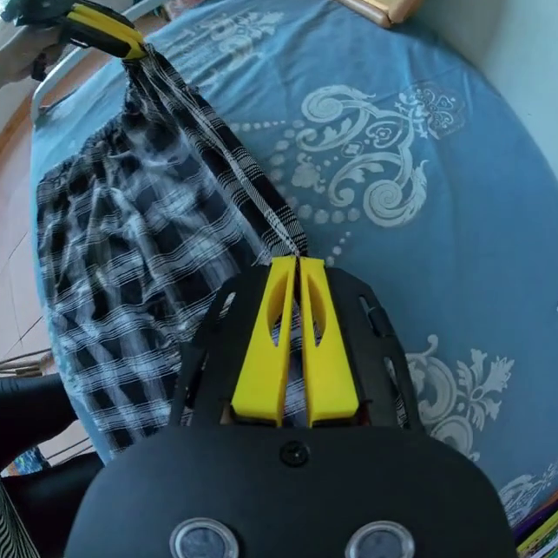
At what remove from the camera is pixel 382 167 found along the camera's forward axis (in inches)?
7.82

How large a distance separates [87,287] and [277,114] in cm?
27.6

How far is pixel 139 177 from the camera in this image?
0.228 metres

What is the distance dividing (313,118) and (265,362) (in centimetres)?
23.3

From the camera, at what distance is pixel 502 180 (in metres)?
0.178

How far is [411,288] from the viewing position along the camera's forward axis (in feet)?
0.617

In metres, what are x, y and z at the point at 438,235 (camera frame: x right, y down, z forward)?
(0.142, -0.038, 0.187)

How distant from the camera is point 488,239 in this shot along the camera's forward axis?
0.178 m

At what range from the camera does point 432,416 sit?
175 mm

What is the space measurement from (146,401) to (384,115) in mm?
378

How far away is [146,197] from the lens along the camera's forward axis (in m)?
0.225

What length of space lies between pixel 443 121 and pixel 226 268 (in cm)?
27.1

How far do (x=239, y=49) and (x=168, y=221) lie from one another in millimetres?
241

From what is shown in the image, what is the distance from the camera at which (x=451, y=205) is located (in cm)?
18.6

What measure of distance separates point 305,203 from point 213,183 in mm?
91

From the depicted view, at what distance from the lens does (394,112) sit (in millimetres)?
198

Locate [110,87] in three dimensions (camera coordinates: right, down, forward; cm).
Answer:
(-26.7, -29.0, 25.1)

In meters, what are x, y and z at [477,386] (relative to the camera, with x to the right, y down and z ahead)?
(0.185, 0.104, 0.170)
